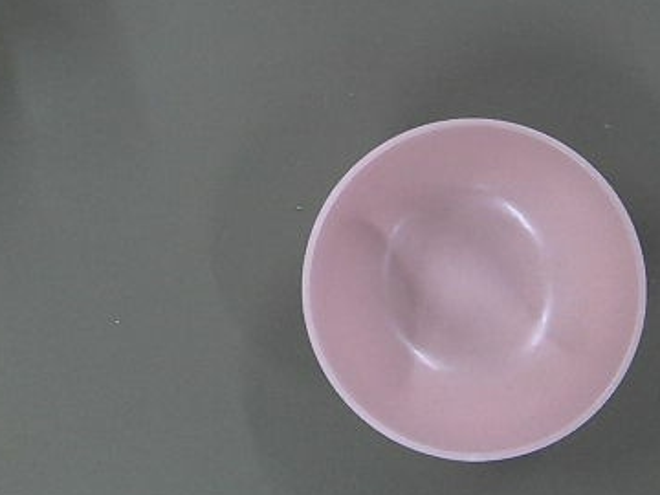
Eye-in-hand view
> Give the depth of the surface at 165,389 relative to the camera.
It's roughly 40.4 centimetres from the lens.
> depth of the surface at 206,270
Roughly 40.2 centimetres from the viewpoint.
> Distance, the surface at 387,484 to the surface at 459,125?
~16.8 centimetres
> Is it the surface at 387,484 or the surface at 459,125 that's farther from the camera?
My answer is the surface at 387,484.
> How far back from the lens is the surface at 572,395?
About 34.4 centimetres.
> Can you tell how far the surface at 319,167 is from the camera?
Somewhere near 39.7 centimetres.
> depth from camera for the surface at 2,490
Close to 41.2 centimetres.
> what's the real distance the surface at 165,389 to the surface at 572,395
They're about 18.4 centimetres apart.
